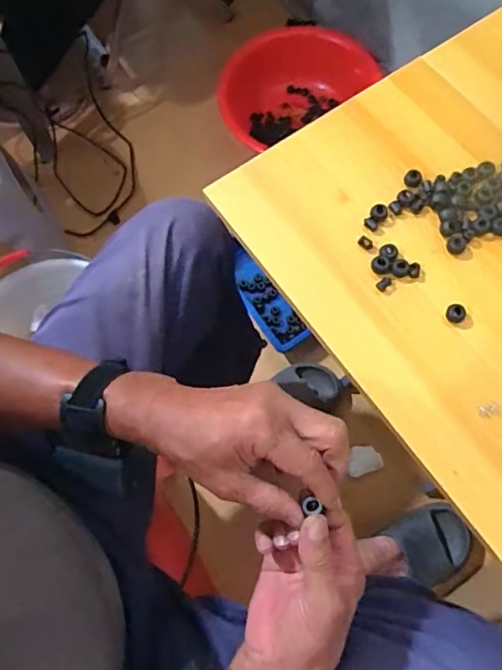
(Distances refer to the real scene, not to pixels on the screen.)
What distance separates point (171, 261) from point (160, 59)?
2.732 ft

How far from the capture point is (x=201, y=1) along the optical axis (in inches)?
46.17

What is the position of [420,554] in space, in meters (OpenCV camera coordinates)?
(0.261, 0.339, 0.824)

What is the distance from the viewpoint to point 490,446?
0.45m

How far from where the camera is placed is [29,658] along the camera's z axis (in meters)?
0.30

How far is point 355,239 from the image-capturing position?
1.654 ft

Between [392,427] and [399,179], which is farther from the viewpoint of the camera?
[399,179]

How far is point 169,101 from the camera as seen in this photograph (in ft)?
3.84

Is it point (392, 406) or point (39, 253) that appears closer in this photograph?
point (392, 406)

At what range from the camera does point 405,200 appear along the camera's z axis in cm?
51.5

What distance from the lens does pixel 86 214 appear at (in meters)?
1.07

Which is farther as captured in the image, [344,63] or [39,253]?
[344,63]

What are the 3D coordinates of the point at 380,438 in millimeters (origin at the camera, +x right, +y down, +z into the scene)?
(226, 181, 928)

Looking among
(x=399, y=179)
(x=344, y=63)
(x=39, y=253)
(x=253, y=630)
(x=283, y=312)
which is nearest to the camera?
(x=253, y=630)

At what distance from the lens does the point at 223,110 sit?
1.16 meters

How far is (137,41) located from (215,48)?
17.2 centimetres

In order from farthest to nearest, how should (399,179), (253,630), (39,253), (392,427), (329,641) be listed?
(39,253)
(399,179)
(392,427)
(253,630)
(329,641)

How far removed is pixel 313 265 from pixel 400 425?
16.4cm

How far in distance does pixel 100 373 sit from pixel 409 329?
27.3 centimetres

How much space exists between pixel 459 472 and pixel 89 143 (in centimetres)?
99.5

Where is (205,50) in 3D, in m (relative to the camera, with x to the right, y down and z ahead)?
(-0.101, -0.625, 1.172)

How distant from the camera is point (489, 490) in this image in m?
0.44

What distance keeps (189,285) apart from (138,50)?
84.7 centimetres
